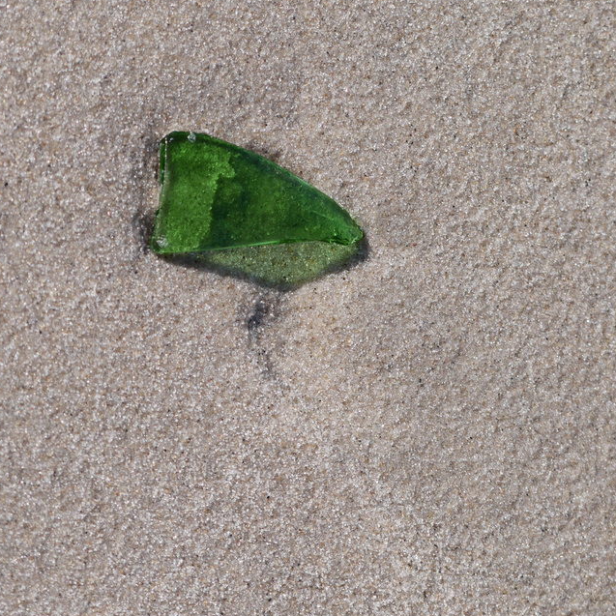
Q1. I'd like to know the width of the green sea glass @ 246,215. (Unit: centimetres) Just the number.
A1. 1.7

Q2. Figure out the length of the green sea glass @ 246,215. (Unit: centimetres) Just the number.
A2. 3.0

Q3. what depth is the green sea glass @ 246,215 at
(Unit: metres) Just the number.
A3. 0.147

